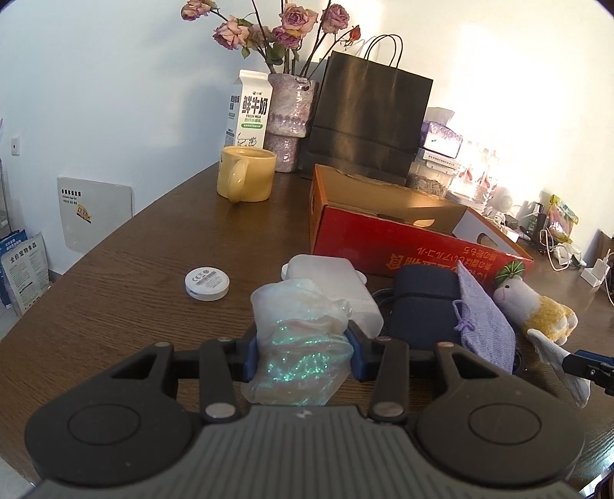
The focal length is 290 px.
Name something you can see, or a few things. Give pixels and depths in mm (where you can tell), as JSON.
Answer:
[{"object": "small round white puck", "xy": [207, 283], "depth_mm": 245}, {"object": "brown table", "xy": [134, 288], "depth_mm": 228}, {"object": "yellow mug", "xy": [246, 173], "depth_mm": 402}, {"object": "glittery clear plastic bag", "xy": [299, 338]}, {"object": "dark blue case", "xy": [426, 299], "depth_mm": 229}, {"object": "white plastic box", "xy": [330, 276], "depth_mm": 237}]

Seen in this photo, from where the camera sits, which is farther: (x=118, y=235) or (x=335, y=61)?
(x=335, y=61)

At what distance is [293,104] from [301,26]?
0.634 ft

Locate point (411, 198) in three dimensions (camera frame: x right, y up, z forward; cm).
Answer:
(20.3, 11.1, 51.5)

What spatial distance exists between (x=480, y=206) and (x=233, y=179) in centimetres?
63.9

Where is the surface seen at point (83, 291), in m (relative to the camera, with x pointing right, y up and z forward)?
(-0.202, -0.032, 0.204)

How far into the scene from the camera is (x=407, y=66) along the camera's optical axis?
24.45 inches

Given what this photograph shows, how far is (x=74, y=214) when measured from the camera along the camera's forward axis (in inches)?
34.52

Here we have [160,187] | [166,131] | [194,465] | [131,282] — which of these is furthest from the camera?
[160,187]

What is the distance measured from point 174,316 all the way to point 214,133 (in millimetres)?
681

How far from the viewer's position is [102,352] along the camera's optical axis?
16.1 centimetres

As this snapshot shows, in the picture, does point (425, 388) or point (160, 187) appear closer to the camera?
point (425, 388)

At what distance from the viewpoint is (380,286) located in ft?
1.039

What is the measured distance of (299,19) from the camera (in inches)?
16.57

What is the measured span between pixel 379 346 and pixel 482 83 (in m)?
0.893

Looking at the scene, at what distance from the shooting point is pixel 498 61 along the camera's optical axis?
1.846 ft

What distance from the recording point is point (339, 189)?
1.672 feet

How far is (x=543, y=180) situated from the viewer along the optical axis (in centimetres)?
72.1
